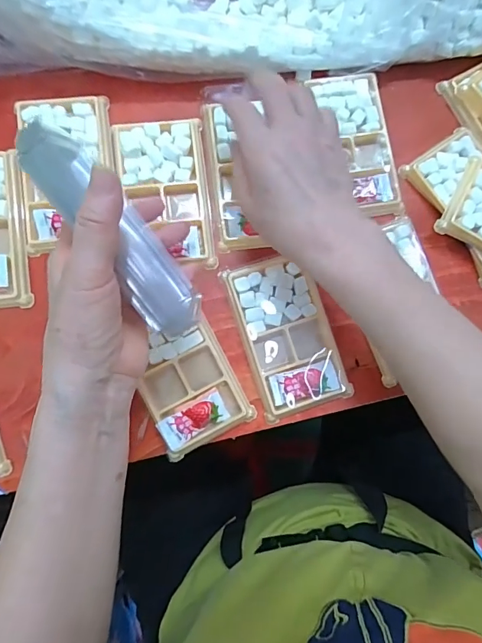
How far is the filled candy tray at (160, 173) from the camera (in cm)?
36.9
